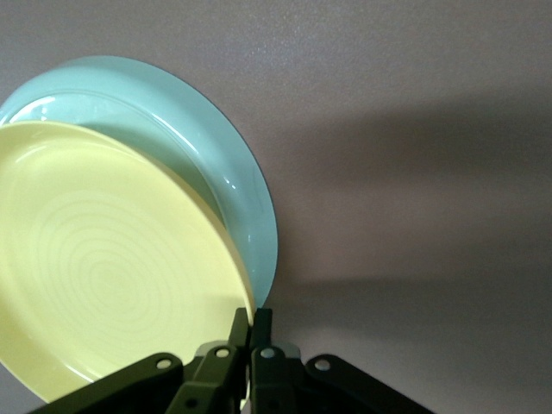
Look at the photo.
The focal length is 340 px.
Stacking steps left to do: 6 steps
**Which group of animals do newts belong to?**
Newts are amphibians.

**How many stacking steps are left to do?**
There are 6 steps left to do.

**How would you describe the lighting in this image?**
The lighting is uneven, with soft shadows across the right side of the image.

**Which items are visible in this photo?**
A pale yellow plate, a light blue plate and a black gripper are visible against a plain surface.

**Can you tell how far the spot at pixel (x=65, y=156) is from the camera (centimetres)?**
About 16.4 cm from the camera.

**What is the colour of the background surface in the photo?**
Brownish grey

